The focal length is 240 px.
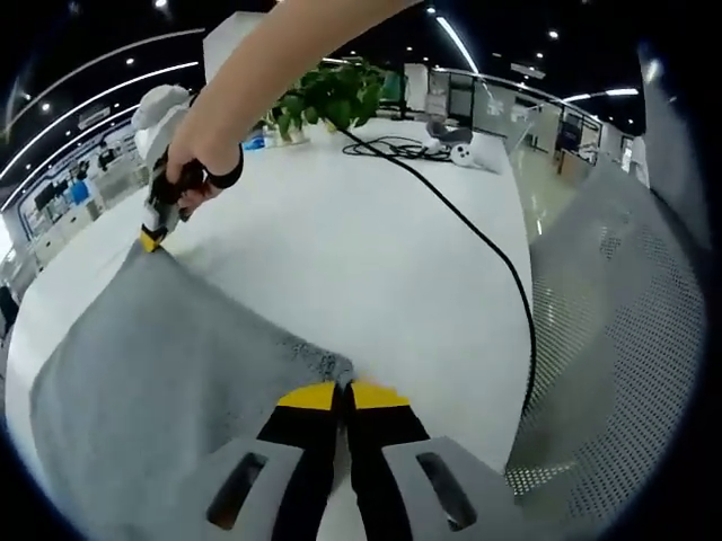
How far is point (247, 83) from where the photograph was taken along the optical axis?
0.092 meters

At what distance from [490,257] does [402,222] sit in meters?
0.117

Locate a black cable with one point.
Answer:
(487, 239)

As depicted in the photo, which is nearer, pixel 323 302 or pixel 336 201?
pixel 323 302

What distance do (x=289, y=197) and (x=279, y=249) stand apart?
0.471 ft

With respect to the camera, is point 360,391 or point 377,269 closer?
point 360,391

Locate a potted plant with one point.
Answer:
(333,92)

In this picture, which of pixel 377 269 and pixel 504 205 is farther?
pixel 504 205

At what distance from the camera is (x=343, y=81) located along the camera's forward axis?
0.502m

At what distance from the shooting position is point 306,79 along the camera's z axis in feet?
1.691

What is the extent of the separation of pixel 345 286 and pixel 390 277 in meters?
0.042

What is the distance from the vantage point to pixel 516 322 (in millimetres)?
171

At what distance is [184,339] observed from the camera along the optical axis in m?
0.148

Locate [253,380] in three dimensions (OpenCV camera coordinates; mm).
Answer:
(-62, 66, 129)

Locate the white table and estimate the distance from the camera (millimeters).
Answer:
[373,248], 251 millimeters

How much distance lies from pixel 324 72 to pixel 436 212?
549 mm

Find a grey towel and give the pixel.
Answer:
(169, 382)

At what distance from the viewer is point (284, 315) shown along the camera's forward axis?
0.608 feet

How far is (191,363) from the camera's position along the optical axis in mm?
135

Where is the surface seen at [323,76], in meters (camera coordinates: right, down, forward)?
(-0.086, -0.556, 0.495)

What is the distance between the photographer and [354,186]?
38.7 centimetres
